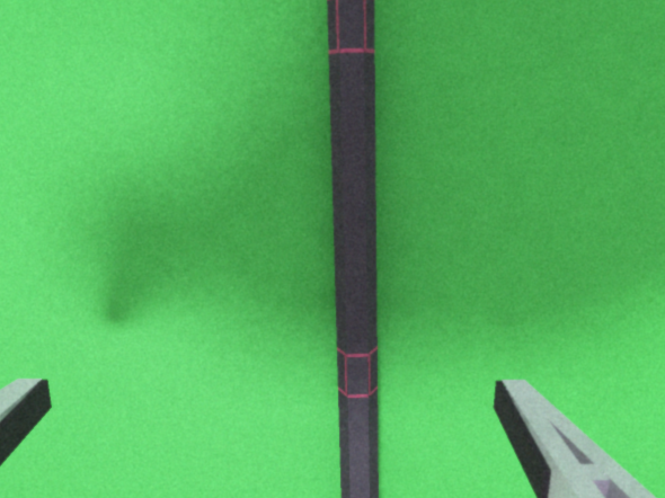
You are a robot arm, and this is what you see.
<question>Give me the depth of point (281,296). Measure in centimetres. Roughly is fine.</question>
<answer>12 centimetres</answer>
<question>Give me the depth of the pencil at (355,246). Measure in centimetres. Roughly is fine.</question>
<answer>11 centimetres</answer>
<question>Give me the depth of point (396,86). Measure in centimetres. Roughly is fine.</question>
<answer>11 centimetres</answer>
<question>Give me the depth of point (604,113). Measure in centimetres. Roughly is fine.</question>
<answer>11 centimetres</answer>
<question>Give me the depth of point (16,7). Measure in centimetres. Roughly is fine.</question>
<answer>11 centimetres</answer>
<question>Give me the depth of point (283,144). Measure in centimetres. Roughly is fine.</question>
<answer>11 centimetres</answer>
